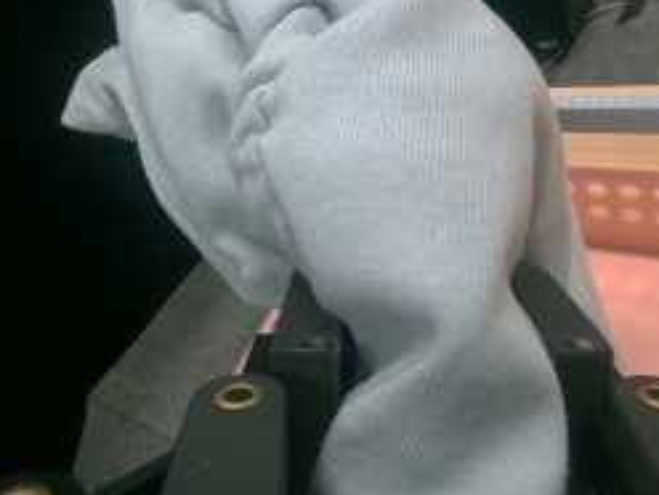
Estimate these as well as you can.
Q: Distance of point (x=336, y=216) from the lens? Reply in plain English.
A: In this image, the depth of point (x=336, y=216) is roughly 2.9 in.
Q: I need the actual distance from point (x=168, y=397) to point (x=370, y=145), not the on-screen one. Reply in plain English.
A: The direct distance between point (x=168, y=397) and point (x=370, y=145) works out to 43.2 in.
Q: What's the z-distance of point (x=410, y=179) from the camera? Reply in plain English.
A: The scene depth at point (x=410, y=179) is 2.9 in.
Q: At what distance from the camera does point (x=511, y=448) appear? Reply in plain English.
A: The range from the camera to point (x=511, y=448) is 2.6 in.
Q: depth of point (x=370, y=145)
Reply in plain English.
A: Point (x=370, y=145) has a depth from the camera of 2.9 in.
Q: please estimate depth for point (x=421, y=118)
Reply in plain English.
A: Seen from the camera, point (x=421, y=118) lies at a depth of 3.0 in.
